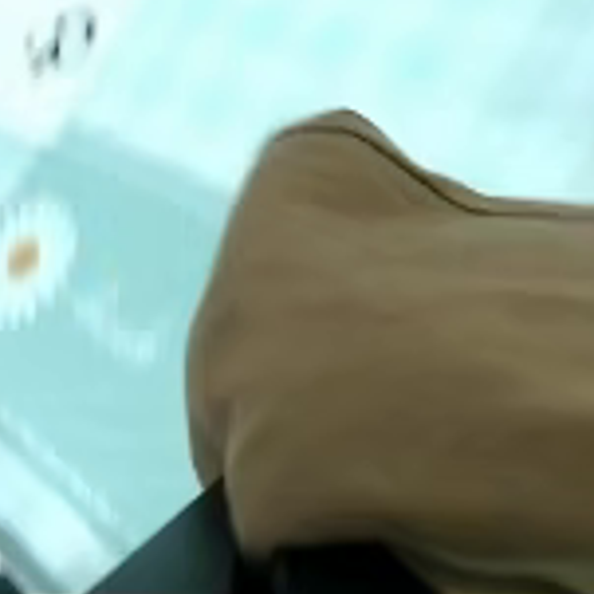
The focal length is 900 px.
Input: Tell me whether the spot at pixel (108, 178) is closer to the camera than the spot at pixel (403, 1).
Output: no
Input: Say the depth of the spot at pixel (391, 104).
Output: 0.58 m
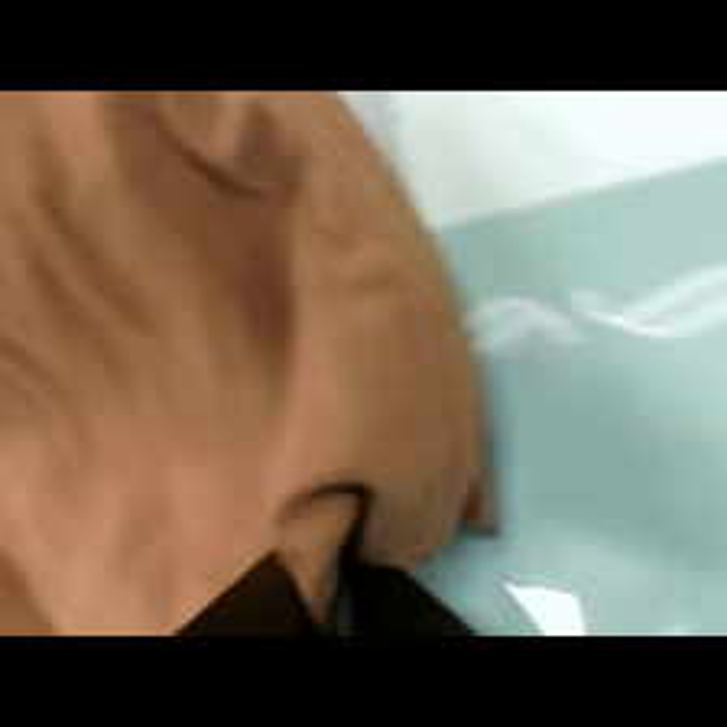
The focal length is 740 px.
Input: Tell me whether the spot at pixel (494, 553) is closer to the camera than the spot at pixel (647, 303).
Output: no
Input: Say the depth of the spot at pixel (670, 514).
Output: 0.12 m
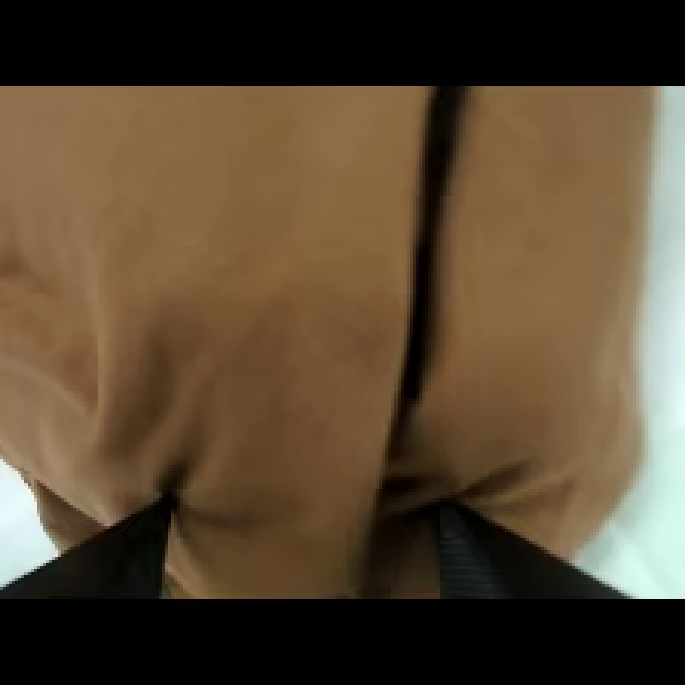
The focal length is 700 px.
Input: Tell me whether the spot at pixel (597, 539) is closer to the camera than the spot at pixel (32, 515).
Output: yes
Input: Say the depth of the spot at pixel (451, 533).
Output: 0.18 m
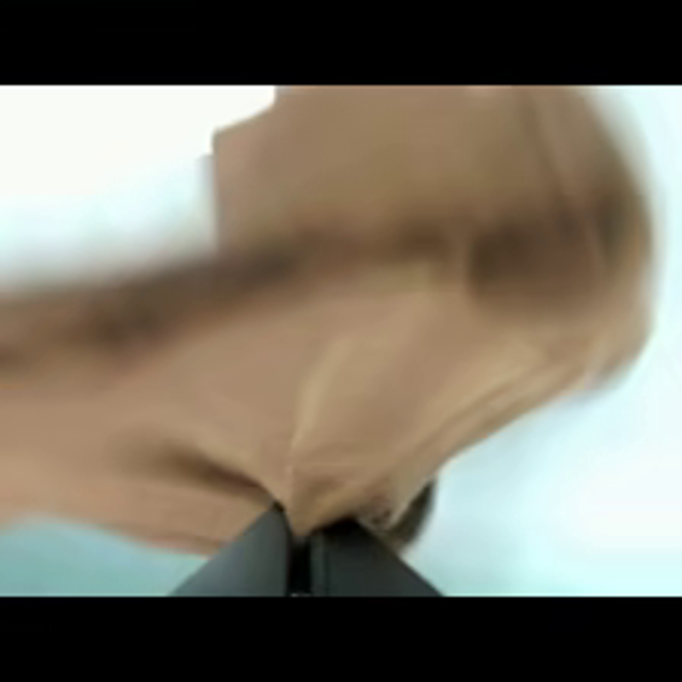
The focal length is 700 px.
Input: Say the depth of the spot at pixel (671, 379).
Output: 0.36 m
